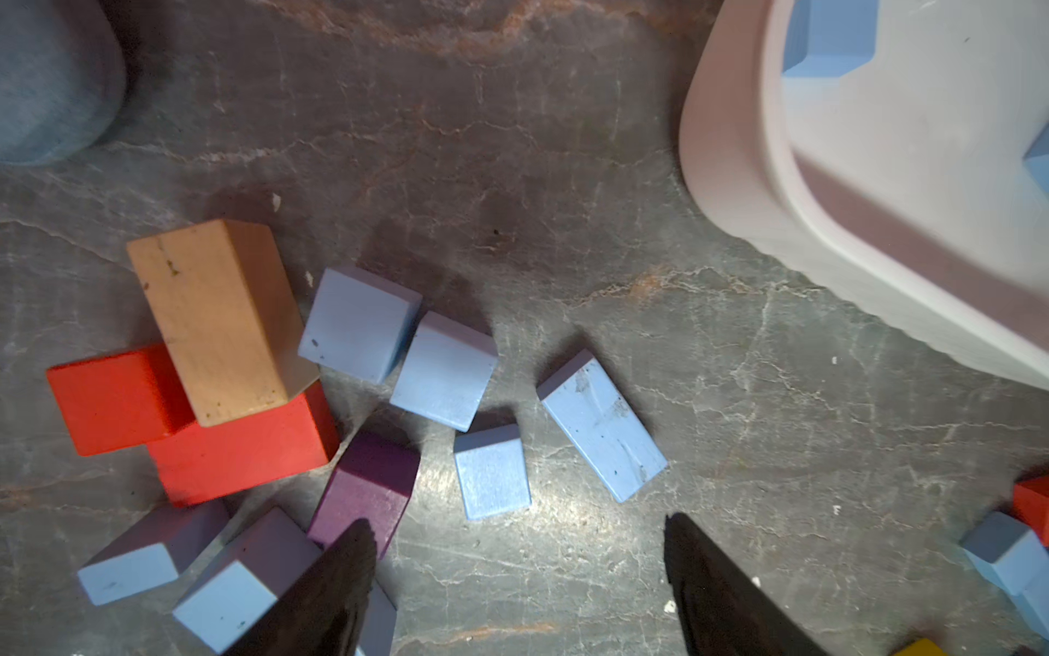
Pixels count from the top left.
What is the true length of the blue cube at (581, 397), not its size in pixels, in meters? 0.062
Can you estimate how wide the blue cube at (581, 397) actually is, in meters? 0.028
Find the distance between the blue cube at (581, 397) and the wood block at (209, 269). [meters] 0.137
Give the depth of the purple block at (373, 476) relative to the camera. [meters] 0.137
